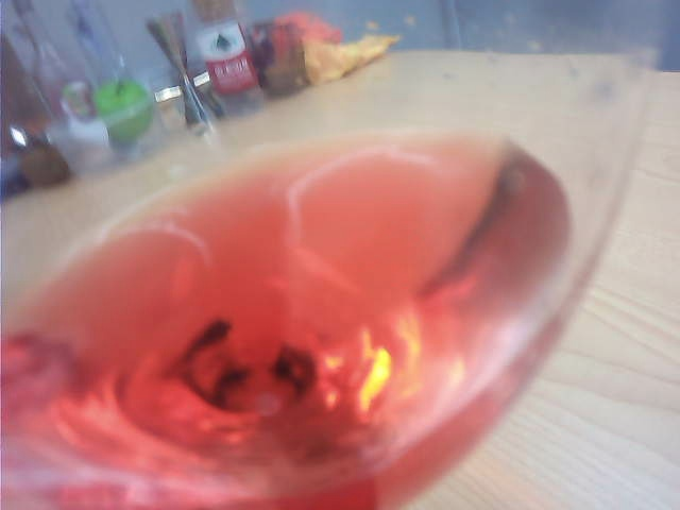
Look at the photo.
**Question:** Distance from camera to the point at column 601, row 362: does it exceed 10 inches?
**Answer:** no

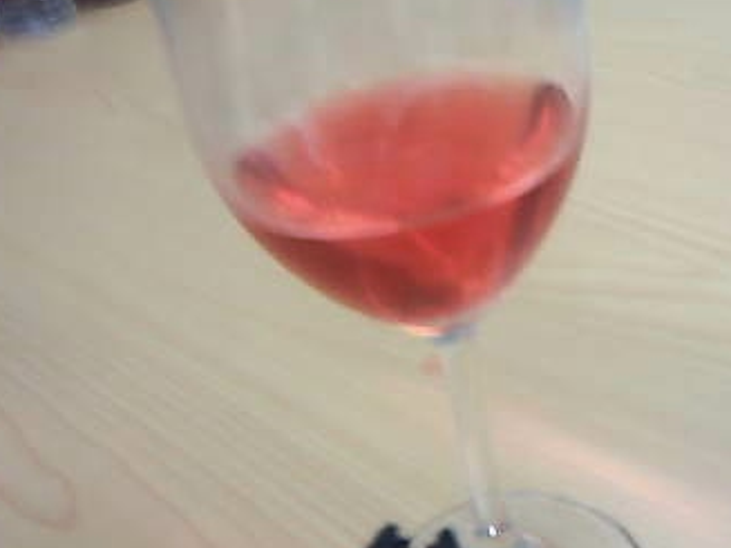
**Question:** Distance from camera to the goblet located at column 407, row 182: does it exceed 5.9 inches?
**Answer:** yes

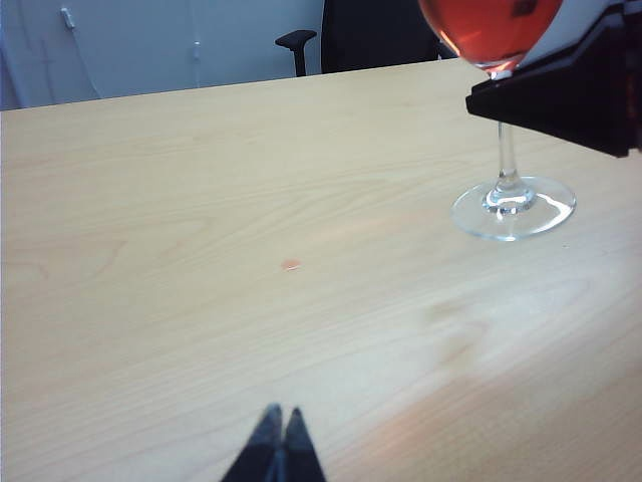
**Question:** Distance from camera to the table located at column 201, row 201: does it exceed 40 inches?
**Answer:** no

